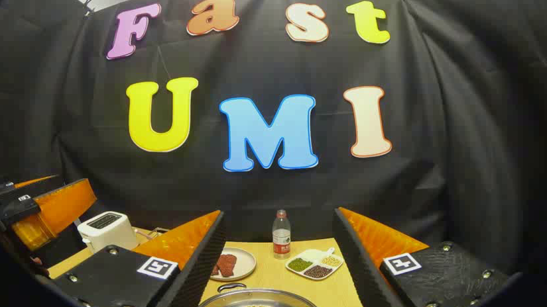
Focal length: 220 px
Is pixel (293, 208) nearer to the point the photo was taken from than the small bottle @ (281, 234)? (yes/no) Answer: No.
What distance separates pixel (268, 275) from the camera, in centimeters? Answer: 58.2
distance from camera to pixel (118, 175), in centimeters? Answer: 71.1
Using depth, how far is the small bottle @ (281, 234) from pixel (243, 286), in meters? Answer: 0.239
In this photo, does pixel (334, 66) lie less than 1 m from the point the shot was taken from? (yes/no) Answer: Yes.
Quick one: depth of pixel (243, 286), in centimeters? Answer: 51.9
